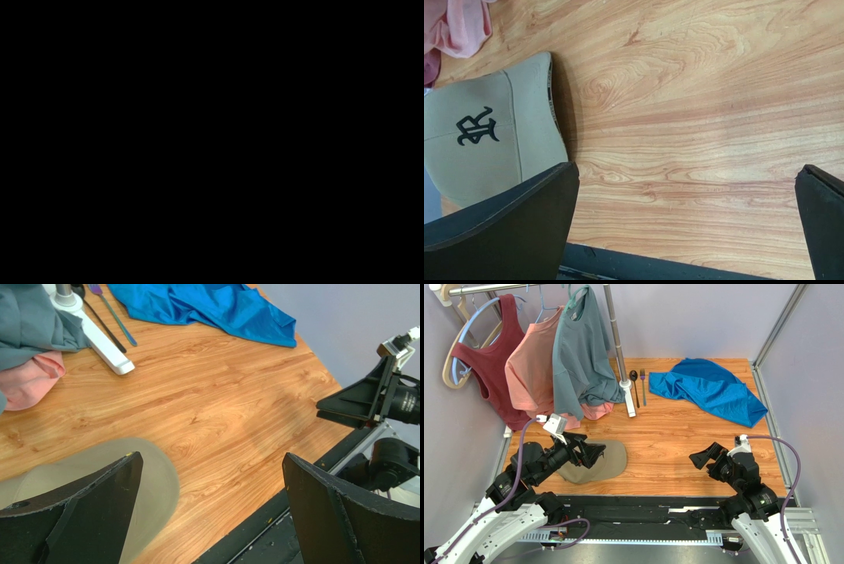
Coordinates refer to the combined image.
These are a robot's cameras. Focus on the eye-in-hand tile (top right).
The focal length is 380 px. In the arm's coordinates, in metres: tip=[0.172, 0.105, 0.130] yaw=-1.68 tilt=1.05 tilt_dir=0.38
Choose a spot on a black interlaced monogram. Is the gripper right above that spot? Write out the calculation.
Black interlaced monogram: pixel (477, 127)
Where the gripper would land: (807, 152)
Gap right in the picture ≈ -0.364 m
Gap up in the picture ≈ 0.018 m
Picture right, in the arm's axes = (cos(yaw), sin(yaw)) = (cos(-1.68), sin(-1.68)) = (-0.109, -0.994)
Picture up, in the arm's axes = (-sin(yaw), cos(yaw)) = (0.994, -0.109)
Move = gap right × picture right + gap up × picture up = -0.364 × (-0.109, -0.994) + 0.018 × (0.994, -0.109) = (0.058, 0.360) m
New position = tip + move = (0.172, 0.105) + (0.058, 0.360) = (0.230, 0.465) m
Distance to move = √(0.058² + 0.360²) = 0.365 m
Lined up (within 0.02 m)? 0.365 ≥ 0.02, so no
